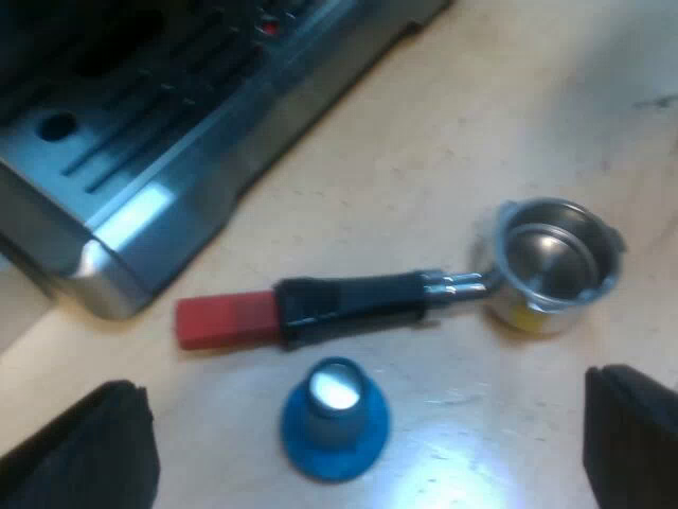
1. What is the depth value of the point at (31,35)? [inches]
approx. 12.9 inches
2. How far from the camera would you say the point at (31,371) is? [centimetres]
approx. 31.1 centimetres
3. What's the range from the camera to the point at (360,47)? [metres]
approx. 0.352 metres
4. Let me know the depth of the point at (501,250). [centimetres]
approx. 29.4 centimetres
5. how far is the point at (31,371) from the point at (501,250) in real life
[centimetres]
approx. 23.0 centimetres
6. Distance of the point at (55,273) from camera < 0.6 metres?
yes
